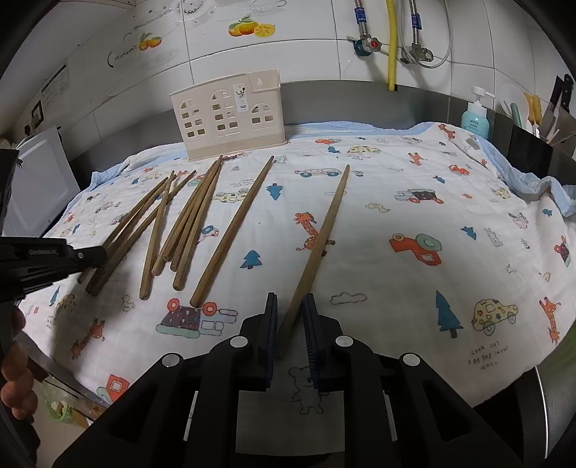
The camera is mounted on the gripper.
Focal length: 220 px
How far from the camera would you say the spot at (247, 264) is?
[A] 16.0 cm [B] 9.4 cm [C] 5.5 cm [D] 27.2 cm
[A]
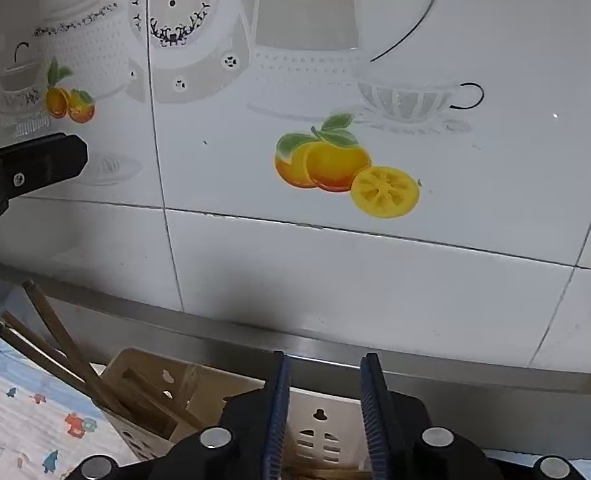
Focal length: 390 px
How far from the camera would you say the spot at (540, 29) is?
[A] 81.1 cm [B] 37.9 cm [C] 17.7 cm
[C]
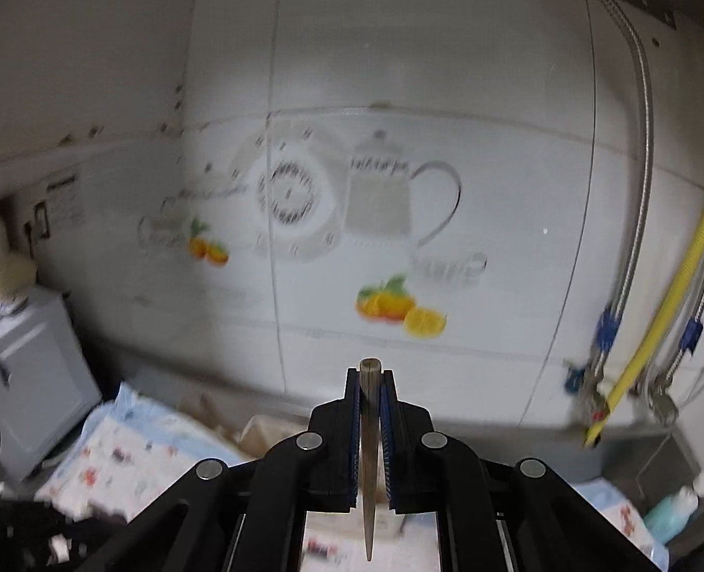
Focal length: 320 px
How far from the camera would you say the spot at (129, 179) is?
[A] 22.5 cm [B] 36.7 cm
[B]
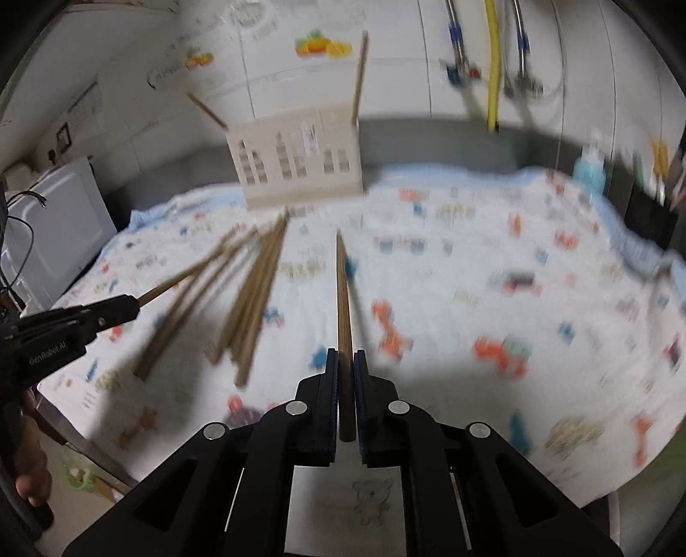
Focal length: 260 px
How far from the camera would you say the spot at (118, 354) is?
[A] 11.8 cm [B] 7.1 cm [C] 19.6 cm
[C]
